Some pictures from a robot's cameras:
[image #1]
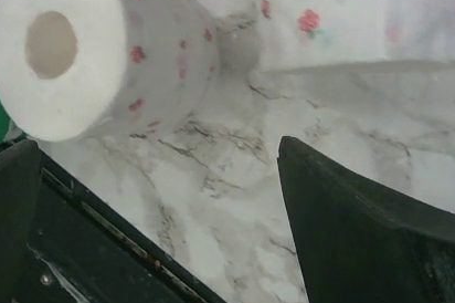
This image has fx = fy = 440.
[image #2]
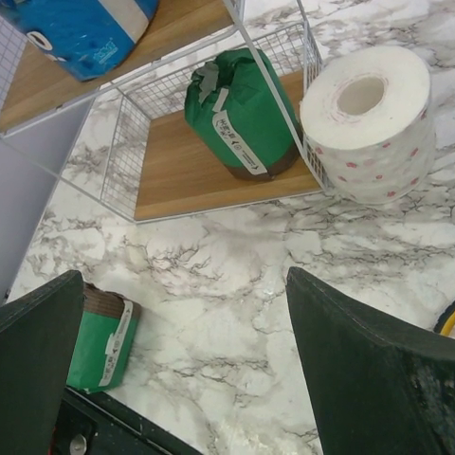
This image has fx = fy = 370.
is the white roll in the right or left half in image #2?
Right
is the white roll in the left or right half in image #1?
Left
